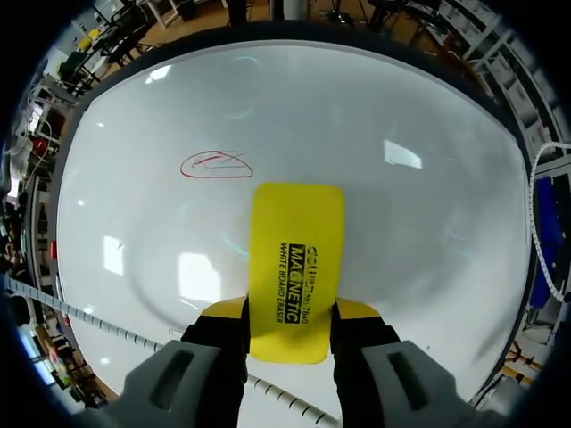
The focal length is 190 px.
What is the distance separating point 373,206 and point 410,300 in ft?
0.269

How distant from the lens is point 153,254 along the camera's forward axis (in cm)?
12.4

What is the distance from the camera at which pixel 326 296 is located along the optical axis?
3.40 inches

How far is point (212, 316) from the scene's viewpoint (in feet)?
0.239

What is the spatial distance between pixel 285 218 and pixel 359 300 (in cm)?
8.3

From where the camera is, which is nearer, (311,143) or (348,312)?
(348,312)

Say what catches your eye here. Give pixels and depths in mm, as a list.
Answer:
- eraser (296, 268): 87 mm

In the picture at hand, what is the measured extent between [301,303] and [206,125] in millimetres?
146

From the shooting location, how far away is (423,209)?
12.0 cm

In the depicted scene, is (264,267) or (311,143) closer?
(264,267)

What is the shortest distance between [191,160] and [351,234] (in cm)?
13.2

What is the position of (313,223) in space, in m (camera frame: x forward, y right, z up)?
(0.088, 0.011, -0.002)

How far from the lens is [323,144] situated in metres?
0.126

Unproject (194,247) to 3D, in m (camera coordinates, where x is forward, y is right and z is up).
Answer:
(0.124, -0.069, -0.021)

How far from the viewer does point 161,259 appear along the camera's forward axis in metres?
0.123

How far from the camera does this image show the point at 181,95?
0.440 feet

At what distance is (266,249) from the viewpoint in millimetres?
88
